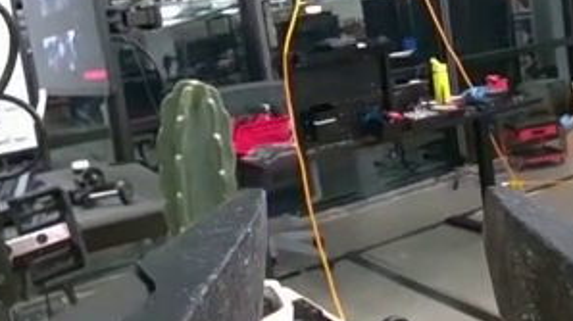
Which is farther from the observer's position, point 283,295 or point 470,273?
point 470,273

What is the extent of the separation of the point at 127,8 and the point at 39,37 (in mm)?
2414

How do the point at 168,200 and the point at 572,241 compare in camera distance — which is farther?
the point at 168,200

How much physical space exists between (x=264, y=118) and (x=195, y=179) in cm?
253.1

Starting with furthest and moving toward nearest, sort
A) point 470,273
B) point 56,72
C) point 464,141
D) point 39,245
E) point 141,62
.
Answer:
point 464,141
point 141,62
point 470,273
point 56,72
point 39,245

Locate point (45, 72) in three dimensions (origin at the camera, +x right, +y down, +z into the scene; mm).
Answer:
(-522, -195, 1380)

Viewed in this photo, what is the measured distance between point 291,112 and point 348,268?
4.234ft

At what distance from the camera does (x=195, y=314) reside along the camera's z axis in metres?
0.07

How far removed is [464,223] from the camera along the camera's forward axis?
3969mm

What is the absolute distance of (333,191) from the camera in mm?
4733

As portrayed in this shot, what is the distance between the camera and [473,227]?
3.87m

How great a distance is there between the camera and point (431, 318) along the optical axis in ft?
9.16

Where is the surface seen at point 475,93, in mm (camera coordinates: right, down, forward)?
(1057, -376, 3409)

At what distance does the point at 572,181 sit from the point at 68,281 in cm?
456.9

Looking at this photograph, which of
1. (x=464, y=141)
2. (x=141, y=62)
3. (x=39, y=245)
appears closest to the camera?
(x=39, y=245)

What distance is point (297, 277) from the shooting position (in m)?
3.52

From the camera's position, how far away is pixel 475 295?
9.683ft

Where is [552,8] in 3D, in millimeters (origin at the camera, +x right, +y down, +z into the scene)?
(2411, -1371, 5422)

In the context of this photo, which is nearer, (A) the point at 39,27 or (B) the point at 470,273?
(A) the point at 39,27

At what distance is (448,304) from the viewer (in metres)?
2.88

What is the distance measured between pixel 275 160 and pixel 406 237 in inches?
60.03

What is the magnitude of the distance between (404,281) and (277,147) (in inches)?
40.46

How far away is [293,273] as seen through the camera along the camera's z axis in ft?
11.67
